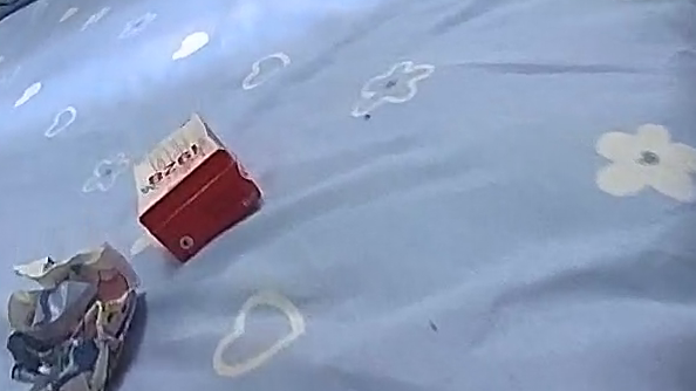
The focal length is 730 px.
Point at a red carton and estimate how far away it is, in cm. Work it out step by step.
Position in the image: (195, 191)
Endpoints: (146, 228), (232, 155)
Size in pixels = sqrt((232 - 146)**2 + (228 - 155)**2) = 113 px
Real size ~ 4.7 cm
Depth = focal length * real size / size in pixels = 730 * 4.7 / 113 = 30.4 cm
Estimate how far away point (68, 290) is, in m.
0.275
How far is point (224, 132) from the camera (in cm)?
39.3
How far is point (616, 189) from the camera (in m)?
0.217
